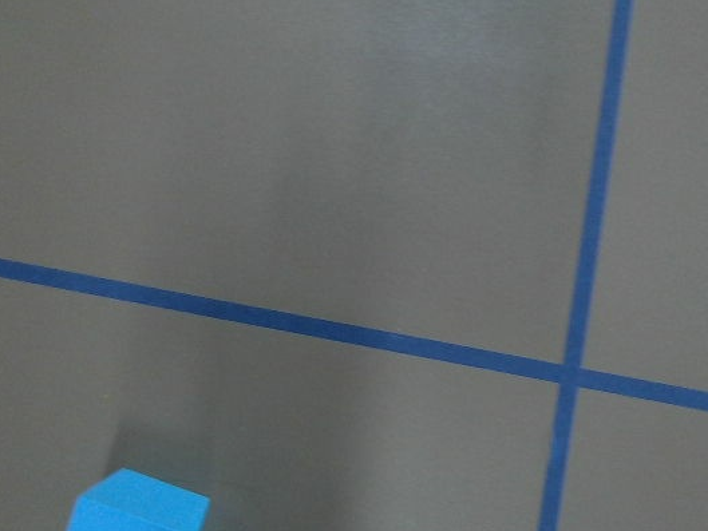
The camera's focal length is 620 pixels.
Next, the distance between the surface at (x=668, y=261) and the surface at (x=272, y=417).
22.1 cm
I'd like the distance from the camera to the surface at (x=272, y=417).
32.2 cm
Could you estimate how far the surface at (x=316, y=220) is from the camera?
32.8 cm
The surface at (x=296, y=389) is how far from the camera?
32.2 cm
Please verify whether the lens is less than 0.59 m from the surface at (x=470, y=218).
yes
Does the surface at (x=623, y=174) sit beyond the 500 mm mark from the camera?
no
